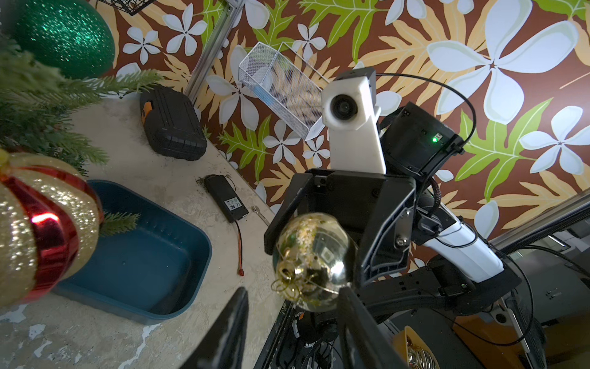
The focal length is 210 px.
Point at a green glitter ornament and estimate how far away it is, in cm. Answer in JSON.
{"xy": [63, 34], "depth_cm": 14.1}
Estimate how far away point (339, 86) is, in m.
0.158
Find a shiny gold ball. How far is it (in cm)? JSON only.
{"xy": [314, 265], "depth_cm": 11.1}
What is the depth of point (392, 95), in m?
0.579
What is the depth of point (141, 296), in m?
0.347
